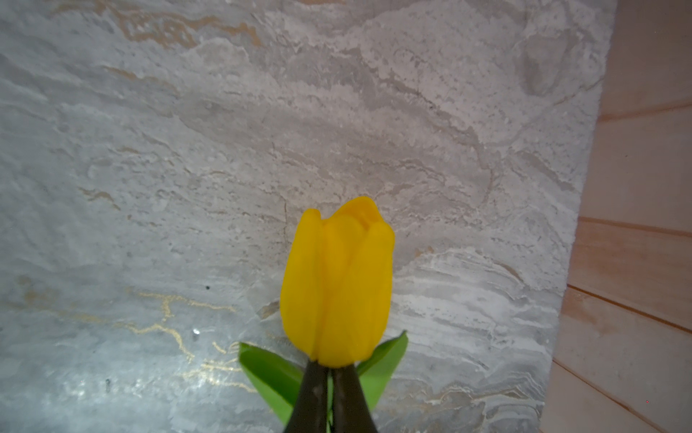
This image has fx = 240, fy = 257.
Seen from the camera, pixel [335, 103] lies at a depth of 11.3 cm.
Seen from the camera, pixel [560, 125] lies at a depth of 13.7 cm.
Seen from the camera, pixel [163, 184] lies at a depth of 10.5 cm.
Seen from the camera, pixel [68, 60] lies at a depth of 9.3 cm.
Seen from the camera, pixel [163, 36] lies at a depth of 9.7 cm.
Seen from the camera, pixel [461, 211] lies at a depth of 13.3 cm.
